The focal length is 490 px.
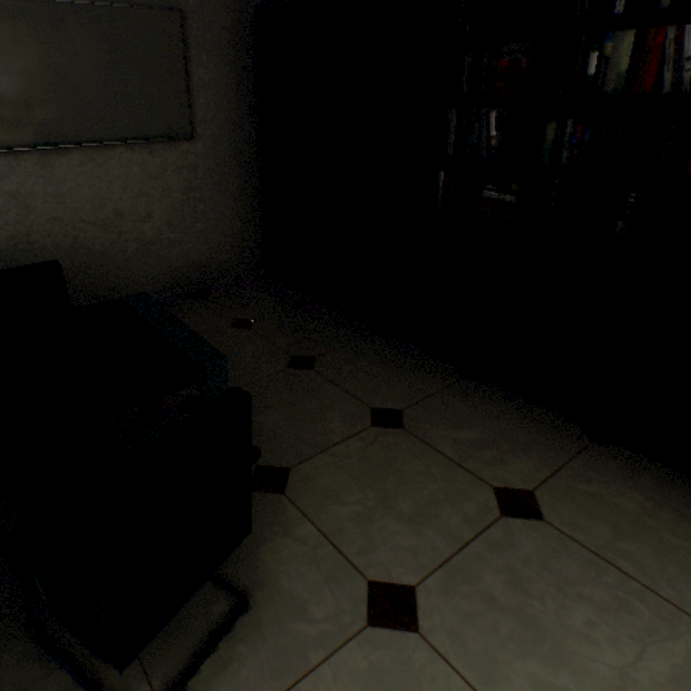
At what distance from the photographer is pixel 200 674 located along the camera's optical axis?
154cm

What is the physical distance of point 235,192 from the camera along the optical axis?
4211 millimetres

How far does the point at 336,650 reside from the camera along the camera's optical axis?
164cm

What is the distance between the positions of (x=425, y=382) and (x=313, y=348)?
799mm

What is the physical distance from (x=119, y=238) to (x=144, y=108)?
1002 mm

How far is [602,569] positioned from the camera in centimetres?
197

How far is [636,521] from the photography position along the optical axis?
7.16ft

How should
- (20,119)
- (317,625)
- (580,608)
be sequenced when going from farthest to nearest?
(20,119) > (580,608) > (317,625)

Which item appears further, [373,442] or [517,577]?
[373,442]

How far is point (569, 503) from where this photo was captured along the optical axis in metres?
2.25

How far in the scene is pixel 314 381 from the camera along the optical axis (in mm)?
3018

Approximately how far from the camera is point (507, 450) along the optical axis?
8.30ft

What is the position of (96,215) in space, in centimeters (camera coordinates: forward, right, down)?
(350, -190, -99)

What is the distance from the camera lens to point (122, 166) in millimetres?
3493

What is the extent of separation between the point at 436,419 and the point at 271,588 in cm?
127

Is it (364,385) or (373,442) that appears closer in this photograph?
(373,442)

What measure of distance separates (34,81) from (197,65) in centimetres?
119

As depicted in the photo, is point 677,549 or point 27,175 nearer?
point 677,549

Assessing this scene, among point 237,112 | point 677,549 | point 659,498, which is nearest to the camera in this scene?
point 677,549

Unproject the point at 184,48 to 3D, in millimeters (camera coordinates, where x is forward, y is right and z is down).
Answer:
(3442, -1218, -2247)

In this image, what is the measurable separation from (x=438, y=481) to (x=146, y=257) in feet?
9.53

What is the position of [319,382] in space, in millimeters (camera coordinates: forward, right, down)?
(3004, -174, 208)

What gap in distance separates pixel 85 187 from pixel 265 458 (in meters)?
2.48
